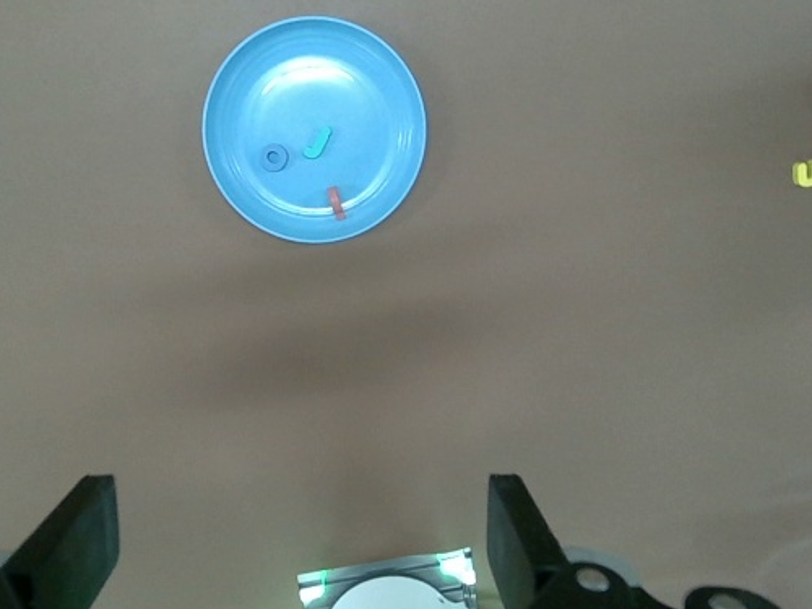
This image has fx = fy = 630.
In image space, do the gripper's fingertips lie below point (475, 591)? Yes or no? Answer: no
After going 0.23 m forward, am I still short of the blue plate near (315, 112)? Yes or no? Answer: yes
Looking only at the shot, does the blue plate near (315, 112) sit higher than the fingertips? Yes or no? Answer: yes
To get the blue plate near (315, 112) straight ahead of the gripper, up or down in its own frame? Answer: up
